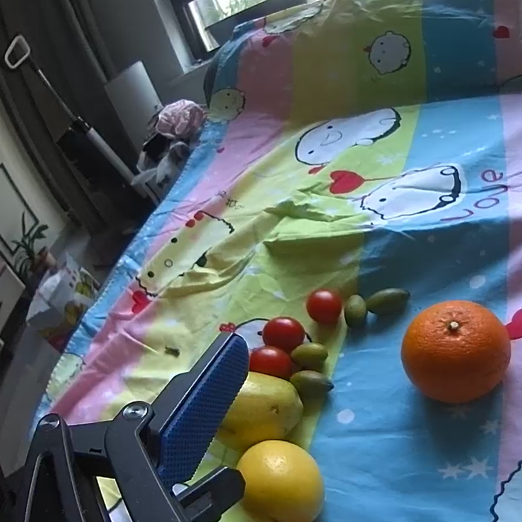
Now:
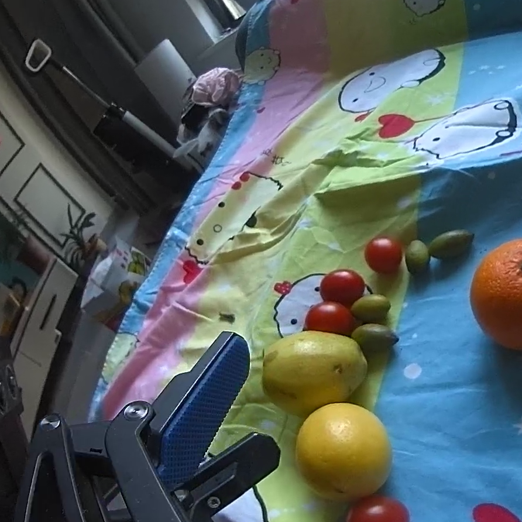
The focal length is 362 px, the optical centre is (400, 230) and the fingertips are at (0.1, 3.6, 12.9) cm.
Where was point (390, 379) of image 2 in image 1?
[324, 422]
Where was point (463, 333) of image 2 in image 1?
[394, 384]
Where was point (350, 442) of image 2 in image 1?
[286, 476]
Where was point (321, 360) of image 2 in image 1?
[259, 400]
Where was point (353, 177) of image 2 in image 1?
[301, 229]
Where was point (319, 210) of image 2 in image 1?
[267, 258]
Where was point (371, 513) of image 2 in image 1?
out of view
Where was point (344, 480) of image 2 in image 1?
[280, 511]
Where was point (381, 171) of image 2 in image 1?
[328, 226]
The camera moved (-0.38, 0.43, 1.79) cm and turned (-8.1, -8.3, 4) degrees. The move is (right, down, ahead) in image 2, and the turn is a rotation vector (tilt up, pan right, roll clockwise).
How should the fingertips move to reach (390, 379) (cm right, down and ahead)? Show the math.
In image 1: (324, 422)
Lens distortion: too large to triangulate
Estimated depth ≈ 21.5 cm
Right of the camera ≈ -0.7 cm
Down from the camera ≈ 9.4 cm
Offset = (right, down, depth) − fingertips = (-0.7, 9.4, 21.5) − (0.1, 3.6, 12.9) = (-0.8, 5.8, 8.6) cm
Would the fingertips close on that exact spot? no
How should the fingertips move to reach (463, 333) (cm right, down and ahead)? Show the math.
In image 1: (394, 384)
Lens distortion: small
Without the rotation = (394, 384) rotated by (8.1, 8.3, -4) degrees = (454, 326)
Shift in x = 454 − 463 = -9 px, too small to triangulate
Estimated depth ≈ 21.7 cm
Right of the camera ≈ 4.0 cm
Down from the camera ≈ 6.4 cm
Offset = (right, down, depth) − fingertips = (4.0, 6.4, 21.7) − (0.1, 3.6, 12.9) = (3.9, 2.8, 8.8) cm
Would the fingertips close on that exact spot? no
